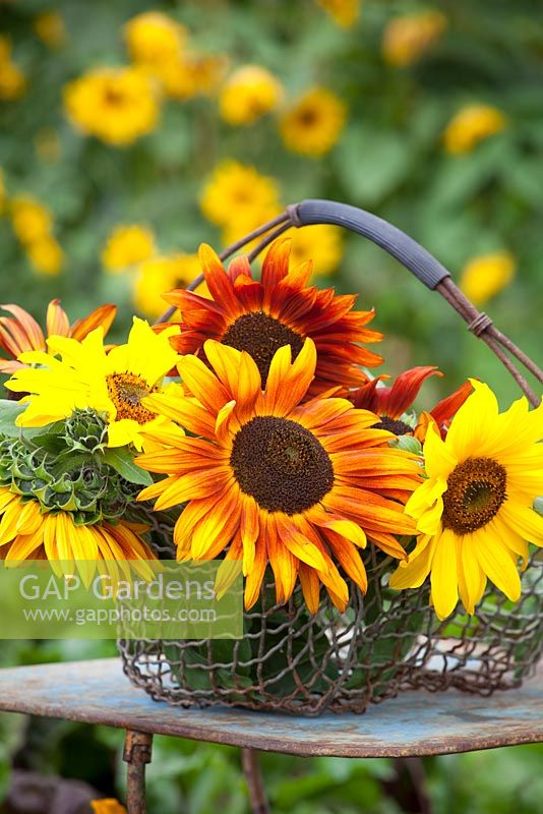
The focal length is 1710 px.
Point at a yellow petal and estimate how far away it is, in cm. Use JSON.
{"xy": [444, 575], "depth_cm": 95.4}
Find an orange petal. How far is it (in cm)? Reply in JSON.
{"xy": [310, 587], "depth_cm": 92.9}
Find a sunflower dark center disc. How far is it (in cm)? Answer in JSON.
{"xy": [281, 465], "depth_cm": 93.5}
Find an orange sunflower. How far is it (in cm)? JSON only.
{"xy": [277, 473], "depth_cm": 93.2}
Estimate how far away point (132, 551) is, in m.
0.964
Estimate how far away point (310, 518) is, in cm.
92.7
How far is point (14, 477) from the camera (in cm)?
93.6
